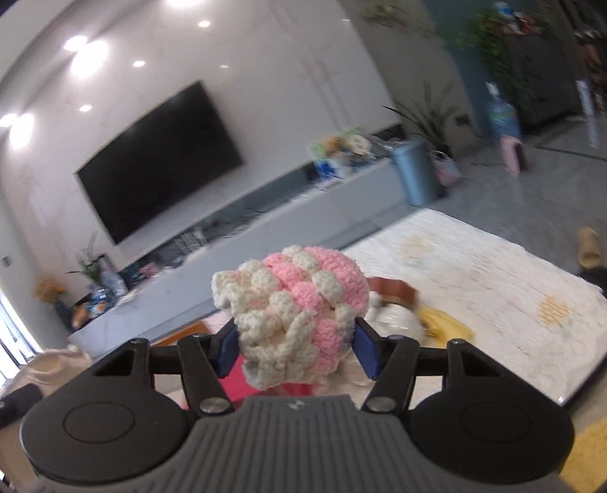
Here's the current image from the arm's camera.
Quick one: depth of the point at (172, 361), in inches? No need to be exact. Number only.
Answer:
3
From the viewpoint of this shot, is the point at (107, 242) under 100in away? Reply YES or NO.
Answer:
YES
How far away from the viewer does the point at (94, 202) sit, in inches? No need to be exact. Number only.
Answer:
67
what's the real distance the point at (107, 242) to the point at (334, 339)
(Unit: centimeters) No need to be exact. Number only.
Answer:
236
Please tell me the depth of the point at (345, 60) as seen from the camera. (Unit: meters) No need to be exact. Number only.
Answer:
1.67
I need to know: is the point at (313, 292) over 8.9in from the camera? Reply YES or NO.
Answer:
NO
